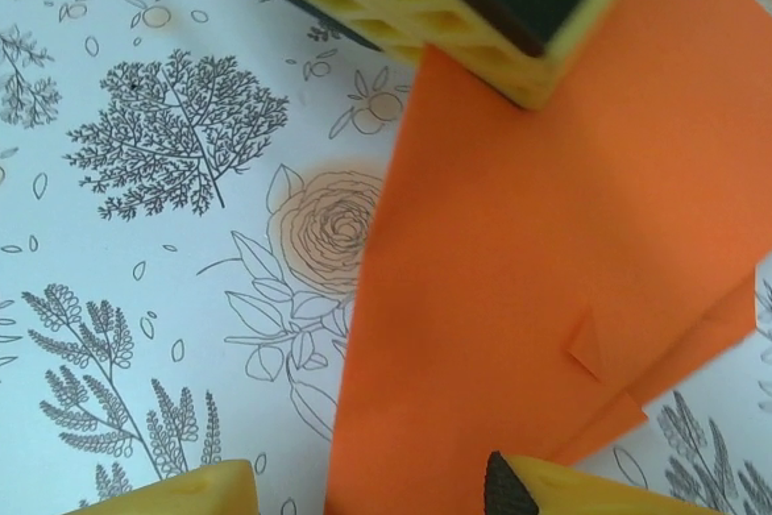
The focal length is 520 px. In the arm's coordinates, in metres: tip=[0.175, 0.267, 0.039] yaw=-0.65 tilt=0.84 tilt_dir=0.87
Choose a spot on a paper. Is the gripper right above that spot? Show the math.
Paper: pixel (536, 271)
Going straight down, the gripper lands at: (370, 484)
Gap right in the image ≈ 0.038 m
Gap up in the image ≈ 0.045 m
Image right, in the arm's axes = (cos(yaw), sin(yaw)) = (cos(-0.65), sin(-0.65)) = (0.796, -0.605)
Image up, in the arm's axes = (-sin(yaw), cos(yaw)) = (0.605, 0.796)
Move = gap right × image right + gap up × image up = 0.038 × (0.796, -0.605) + 0.045 × (0.605, 0.796) = (0.057, 0.013) m
Goal = tip + move = (0.175, 0.267) + (0.057, 0.013) = (0.232, 0.280) m
Length of the move = √(0.057² + 0.013²) = 0.058 m
Lined up (within 0.02 m)? 0.058 ≥ 0.02, so no
